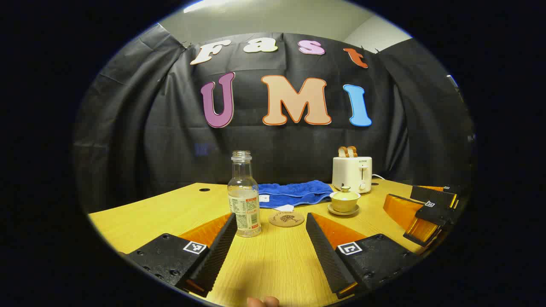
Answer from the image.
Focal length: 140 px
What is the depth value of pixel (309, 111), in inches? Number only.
26
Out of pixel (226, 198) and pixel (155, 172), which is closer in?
pixel (226, 198)
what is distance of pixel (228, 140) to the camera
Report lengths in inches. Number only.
27
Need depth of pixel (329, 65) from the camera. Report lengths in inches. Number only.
25
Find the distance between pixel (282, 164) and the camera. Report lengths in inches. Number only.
27
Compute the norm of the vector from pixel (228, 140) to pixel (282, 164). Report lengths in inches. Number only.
12
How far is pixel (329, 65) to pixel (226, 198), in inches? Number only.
40
